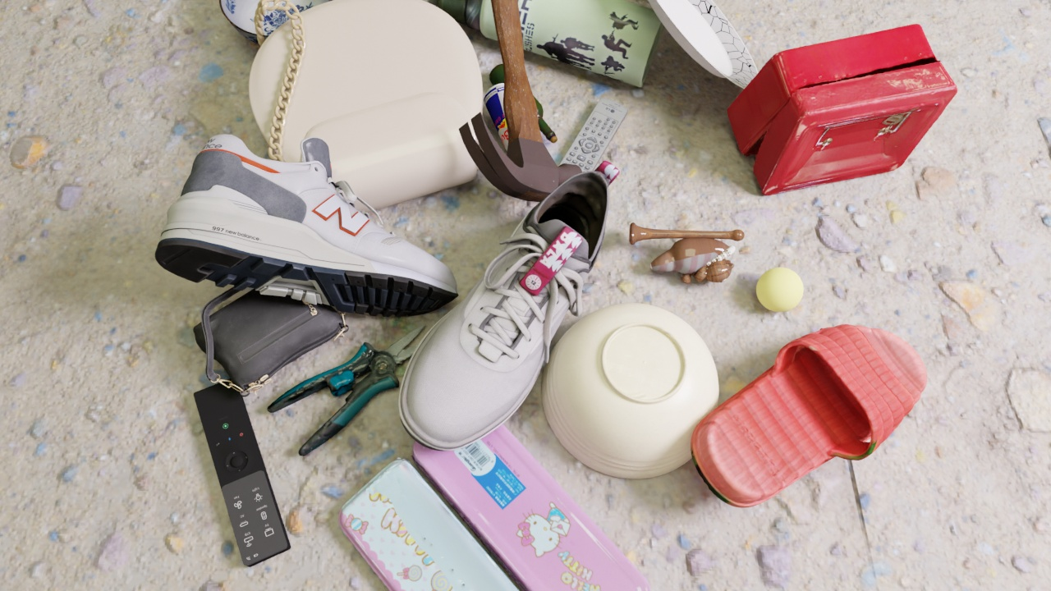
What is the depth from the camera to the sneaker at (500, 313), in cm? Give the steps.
Edges: (608, 183), (403, 426)
Actual span across the line of sight ≈ 24.9 cm
Apparent span = √((608 − 403)² + (426 − 183)²) = 318 px
Focal length ≈ 750 px
Distance = focal length × actual span / apparent span = 750 × 24.9 / 318 = 58.7 cm
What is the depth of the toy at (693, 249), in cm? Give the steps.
Edges: (628, 231), (743, 239)
Actual span across the line of sight ≈ 10.4 cm
Apparent span = √((743 − 628)² + (239 − 231)²) = 115 px
Distance = focal length × actual span / apparent span = 750 × 10.4 / 115 = 67.8 cm
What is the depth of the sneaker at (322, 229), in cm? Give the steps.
Edges: (161, 232), (457, 295)
Actual span across the line of sight ≈ 24.4 cm
Apparent span = √((457 − 161)² + (295 − 232)²) = 303 px
Distance = focal length × actual span / apparent span = 750 × 24.4 / 303 = 60.4 cm
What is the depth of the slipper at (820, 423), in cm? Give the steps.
Edges: (717, 497), (898, 336)
Actual span across the line of sight ≈ 19.1 cm
Apparent span = √((898 − 717)² + (497 − 336)²) = 242 px
Distance = focal length × actual span / apparent span = 750 × 19.1 / 242 = 59.2 cm
